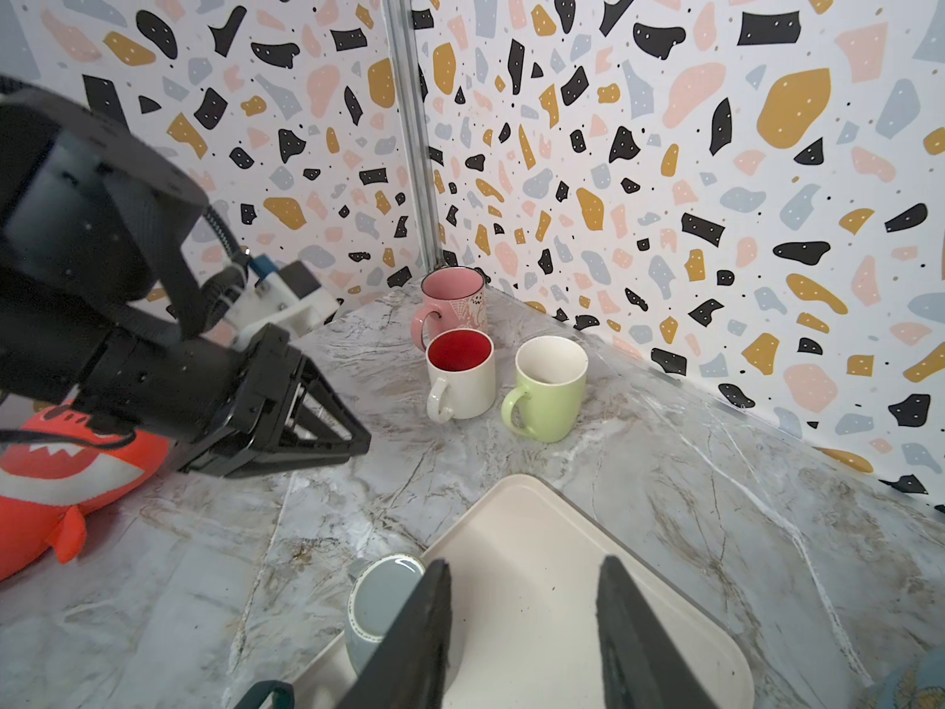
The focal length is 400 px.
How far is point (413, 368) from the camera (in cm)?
59.1
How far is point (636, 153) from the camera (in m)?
0.503
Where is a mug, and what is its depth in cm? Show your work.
Position in the image: (551, 360)
Opposite edges: (516, 380), (583, 398)
Apparent size = sqrt((583 - 516)**2 + (398 - 380)**2) = 69 px
True size ~ 7.8 cm
Distance = focal length * true size / apparent size = 400 * 7.8 / 69 = 45.2 cm
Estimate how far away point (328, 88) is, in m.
0.608
